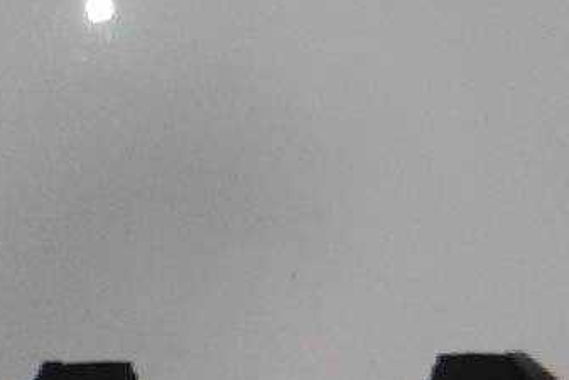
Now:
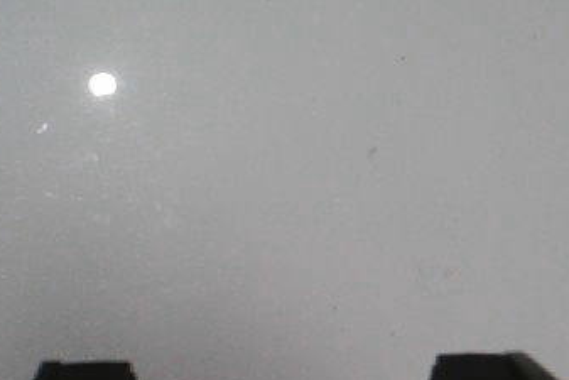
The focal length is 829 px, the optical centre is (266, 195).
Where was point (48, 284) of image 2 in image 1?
out of view
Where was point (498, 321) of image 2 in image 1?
out of view
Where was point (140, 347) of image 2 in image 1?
out of view
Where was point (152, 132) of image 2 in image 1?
out of view
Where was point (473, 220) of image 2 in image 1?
out of view
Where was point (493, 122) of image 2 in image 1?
out of view
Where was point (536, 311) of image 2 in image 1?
out of view
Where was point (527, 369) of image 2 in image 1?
on the gripper
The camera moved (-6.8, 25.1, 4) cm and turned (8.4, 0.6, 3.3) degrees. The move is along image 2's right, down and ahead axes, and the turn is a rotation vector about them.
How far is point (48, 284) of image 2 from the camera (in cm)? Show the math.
In image 1: out of view, so can't triangulate
Depth by eye ≈ 32.8 cm
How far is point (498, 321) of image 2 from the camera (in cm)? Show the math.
In image 1: out of view, so can't triangulate
Depth by eye ≈ 33.6 cm
